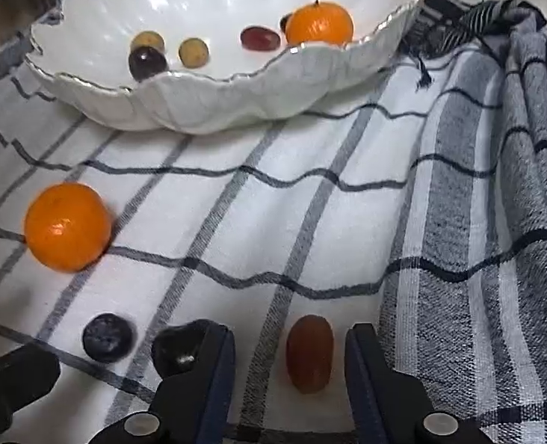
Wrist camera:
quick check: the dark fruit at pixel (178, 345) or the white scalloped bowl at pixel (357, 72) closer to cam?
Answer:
The dark fruit.
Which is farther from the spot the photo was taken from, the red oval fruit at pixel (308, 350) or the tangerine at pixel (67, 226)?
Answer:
The tangerine.
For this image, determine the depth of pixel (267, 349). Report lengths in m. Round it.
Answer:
0.17 m.
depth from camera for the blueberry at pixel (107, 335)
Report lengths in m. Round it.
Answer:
0.18 m.
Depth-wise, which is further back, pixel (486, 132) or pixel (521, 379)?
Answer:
Pixel (486, 132).
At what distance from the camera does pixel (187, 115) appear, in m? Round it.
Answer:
0.22 m.
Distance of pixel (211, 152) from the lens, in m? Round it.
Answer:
0.26 m.
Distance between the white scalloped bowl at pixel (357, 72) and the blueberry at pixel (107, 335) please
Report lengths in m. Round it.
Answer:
0.18 m.
